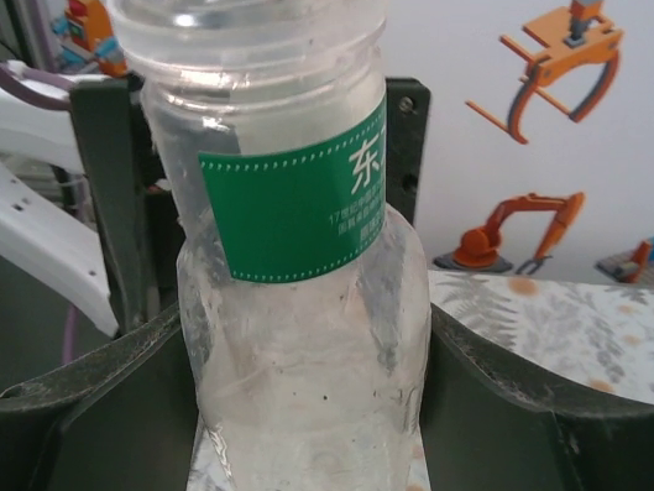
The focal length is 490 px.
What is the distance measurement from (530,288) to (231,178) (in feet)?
2.226

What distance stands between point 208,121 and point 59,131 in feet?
1.039

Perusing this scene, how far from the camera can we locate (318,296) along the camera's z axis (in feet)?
0.312

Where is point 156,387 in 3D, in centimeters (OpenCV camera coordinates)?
(-3.4, 2.8, 9.6)

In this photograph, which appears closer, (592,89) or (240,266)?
(240,266)

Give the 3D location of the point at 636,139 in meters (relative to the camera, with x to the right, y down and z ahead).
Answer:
(0.400, -0.138, 0.633)

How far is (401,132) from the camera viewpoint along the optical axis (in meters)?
0.206

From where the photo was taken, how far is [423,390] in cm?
12.4

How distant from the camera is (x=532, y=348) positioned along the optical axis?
59.5 centimetres

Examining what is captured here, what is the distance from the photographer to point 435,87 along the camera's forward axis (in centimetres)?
61.6

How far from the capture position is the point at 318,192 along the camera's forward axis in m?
0.082

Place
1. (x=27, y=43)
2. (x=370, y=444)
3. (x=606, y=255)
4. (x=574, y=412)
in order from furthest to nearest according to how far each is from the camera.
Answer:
1. (x=606, y=255)
2. (x=27, y=43)
3. (x=370, y=444)
4. (x=574, y=412)

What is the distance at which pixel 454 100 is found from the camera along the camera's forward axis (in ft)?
2.047

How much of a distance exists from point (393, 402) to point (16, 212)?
41.0 cm

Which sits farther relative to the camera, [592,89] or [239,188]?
[592,89]

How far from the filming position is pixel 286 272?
0.090 m

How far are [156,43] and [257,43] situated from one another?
1.6cm

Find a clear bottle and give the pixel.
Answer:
(287,318)
